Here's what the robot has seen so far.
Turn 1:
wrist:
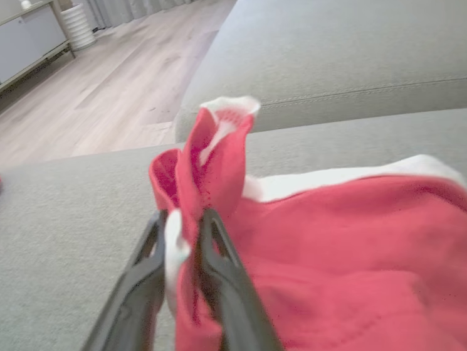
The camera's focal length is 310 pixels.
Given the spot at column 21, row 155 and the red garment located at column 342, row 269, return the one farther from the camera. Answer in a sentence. The farther one is the spot at column 21, row 155.
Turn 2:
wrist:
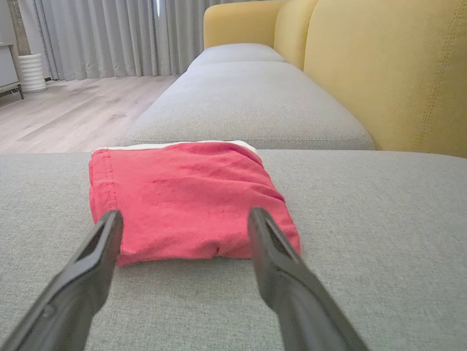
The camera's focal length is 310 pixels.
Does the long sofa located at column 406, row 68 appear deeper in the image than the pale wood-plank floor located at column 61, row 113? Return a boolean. False
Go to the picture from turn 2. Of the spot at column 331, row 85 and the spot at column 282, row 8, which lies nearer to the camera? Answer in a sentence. The closer one is the spot at column 331, row 85.
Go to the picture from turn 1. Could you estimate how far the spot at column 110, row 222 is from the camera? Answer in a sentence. Its depth is about 26.0 cm.
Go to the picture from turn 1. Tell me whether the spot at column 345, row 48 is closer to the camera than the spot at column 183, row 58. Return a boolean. True
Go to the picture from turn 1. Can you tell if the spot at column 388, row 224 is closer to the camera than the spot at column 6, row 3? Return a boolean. True
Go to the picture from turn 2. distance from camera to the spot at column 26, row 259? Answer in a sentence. The camera is 23.9 cm from the spot at column 26, row 259.
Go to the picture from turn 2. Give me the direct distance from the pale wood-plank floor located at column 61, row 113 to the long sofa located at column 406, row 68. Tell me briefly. roughly 226.9 cm
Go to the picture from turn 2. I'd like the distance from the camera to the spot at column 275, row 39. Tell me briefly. 255.6 cm or so.
